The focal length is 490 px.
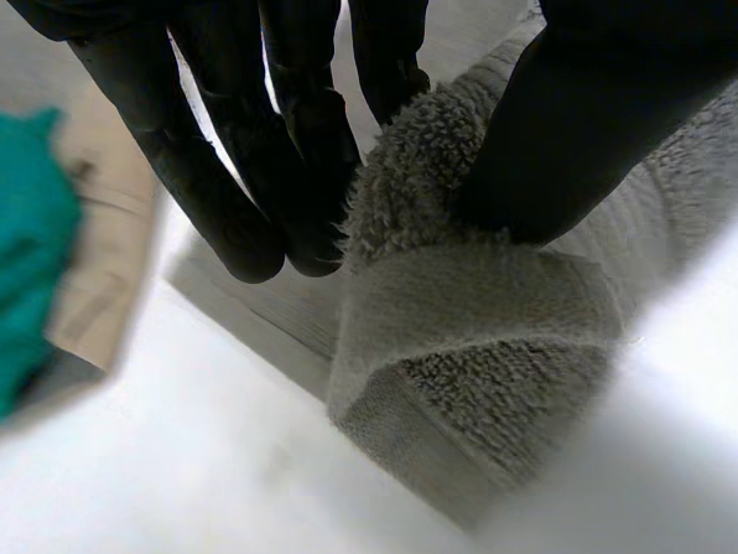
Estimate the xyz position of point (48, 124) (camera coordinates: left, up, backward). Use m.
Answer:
(0.251, 0.120, -0.380)

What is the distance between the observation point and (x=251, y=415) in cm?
26.4

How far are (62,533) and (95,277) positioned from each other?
0.16 metres

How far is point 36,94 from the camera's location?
0.58 m

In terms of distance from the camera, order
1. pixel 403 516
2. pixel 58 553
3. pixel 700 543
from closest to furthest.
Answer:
pixel 700 543 < pixel 403 516 < pixel 58 553

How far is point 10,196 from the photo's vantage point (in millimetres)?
332

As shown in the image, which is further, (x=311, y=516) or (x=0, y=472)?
(x=0, y=472)

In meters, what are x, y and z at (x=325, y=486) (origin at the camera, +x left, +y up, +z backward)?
(0.022, -0.103, -0.236)

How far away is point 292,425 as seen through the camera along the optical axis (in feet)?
0.83

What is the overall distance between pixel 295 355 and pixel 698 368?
0.19 meters

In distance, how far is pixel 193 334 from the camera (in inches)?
11.64

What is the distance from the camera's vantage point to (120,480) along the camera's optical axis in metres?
0.28

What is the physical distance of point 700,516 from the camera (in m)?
0.17

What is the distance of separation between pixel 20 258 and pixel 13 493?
15.0cm

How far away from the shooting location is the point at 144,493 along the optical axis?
0.27 meters

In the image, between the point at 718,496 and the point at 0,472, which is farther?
the point at 0,472

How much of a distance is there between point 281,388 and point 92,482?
0.443 feet

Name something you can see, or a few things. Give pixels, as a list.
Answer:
- towel (468, 340)
